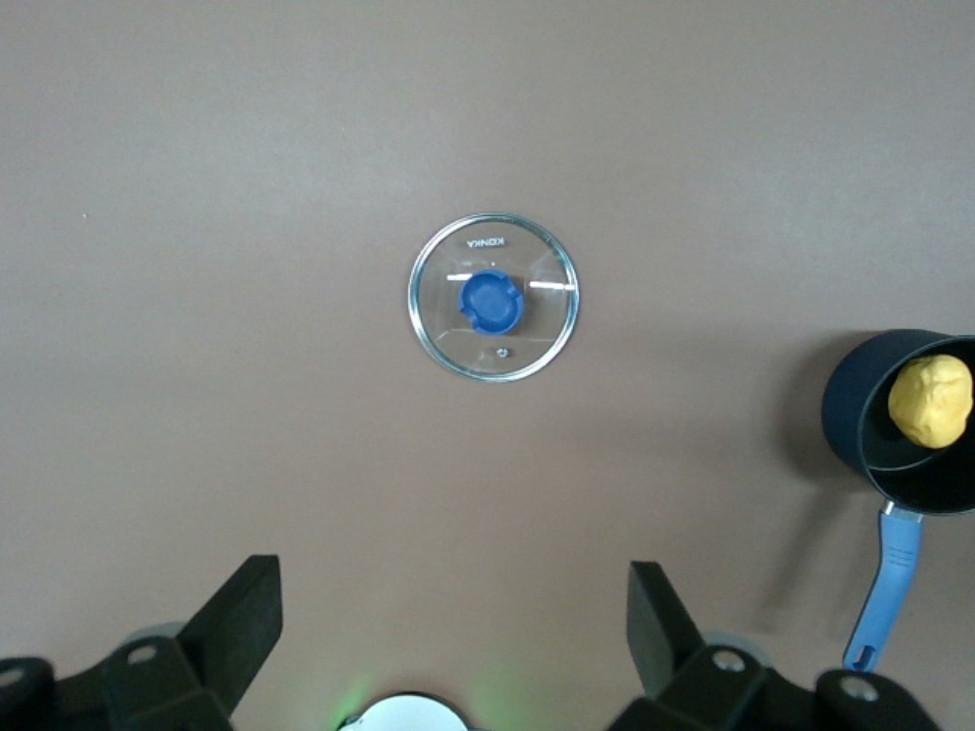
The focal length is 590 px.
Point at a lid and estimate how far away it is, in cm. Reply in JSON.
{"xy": [494, 297], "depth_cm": 55.3}
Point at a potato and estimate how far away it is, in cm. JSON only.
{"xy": [933, 402], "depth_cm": 55.1}
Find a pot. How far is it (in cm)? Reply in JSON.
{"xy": [861, 411], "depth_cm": 53.1}
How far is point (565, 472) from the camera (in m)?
0.642
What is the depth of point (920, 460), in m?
0.614
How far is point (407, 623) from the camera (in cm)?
68.9
